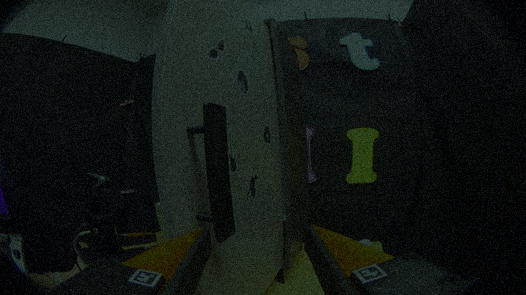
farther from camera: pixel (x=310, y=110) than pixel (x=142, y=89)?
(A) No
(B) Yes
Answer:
(A)
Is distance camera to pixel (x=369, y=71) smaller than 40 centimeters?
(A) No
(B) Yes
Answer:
(A)
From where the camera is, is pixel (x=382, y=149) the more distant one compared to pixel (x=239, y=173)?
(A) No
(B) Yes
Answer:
(B)
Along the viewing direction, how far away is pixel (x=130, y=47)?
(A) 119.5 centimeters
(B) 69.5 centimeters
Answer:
(A)
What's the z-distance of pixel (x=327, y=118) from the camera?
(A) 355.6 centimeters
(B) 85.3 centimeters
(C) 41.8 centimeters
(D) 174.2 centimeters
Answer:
(B)
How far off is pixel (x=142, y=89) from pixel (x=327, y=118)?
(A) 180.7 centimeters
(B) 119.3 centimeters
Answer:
(B)
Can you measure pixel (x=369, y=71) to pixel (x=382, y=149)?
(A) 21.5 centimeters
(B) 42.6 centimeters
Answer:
(B)
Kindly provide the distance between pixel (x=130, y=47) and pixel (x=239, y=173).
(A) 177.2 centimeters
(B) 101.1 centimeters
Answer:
(A)
